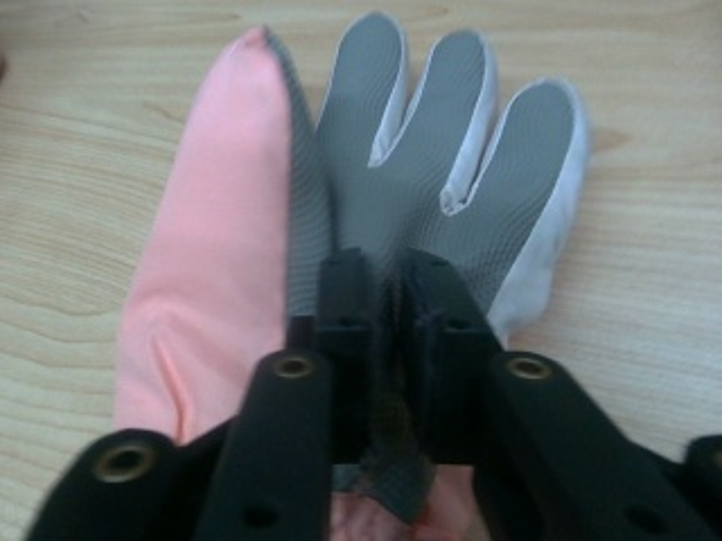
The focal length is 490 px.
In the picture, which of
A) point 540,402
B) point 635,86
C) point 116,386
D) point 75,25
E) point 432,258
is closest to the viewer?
point 540,402

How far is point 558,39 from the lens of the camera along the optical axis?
7.36 inches

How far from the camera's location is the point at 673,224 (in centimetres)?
14.6

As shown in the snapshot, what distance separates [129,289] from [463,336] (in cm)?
12.4

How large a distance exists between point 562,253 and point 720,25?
10.8 centimetres

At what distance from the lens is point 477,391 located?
0.248ft

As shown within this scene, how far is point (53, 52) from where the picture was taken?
244 millimetres

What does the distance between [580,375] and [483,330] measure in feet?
0.23

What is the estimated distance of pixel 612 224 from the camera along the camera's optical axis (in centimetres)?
14.9

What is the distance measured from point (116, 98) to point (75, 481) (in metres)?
0.21

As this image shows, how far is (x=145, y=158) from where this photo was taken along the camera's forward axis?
19.6cm

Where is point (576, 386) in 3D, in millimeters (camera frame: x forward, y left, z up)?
(68, -29, -16)

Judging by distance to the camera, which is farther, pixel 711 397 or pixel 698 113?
pixel 698 113

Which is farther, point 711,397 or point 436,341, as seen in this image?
point 711,397

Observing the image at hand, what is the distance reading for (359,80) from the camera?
0.15 m

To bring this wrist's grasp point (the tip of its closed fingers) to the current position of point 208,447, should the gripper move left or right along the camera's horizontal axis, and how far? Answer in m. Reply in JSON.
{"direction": "left", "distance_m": 0.022}

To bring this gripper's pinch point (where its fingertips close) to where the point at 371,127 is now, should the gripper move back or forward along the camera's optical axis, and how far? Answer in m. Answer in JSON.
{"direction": "forward", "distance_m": 0.030}

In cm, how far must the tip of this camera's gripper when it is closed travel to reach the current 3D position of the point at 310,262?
1.7

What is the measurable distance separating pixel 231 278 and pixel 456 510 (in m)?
0.08

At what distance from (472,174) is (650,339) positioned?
0.06 meters

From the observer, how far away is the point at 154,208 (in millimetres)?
183

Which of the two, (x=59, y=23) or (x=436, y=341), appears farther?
(x=59, y=23)

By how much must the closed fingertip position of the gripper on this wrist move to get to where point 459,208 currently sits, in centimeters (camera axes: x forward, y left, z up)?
(0.8, -2.1, 2.2)

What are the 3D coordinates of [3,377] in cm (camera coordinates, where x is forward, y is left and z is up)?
(16.0, 12.2, -3.7)

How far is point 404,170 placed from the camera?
5.10 inches

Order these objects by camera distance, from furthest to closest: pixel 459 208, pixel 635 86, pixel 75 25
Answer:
pixel 75 25 > pixel 635 86 > pixel 459 208

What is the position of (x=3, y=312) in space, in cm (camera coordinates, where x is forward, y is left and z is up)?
(17.3, 13.2, -1.5)
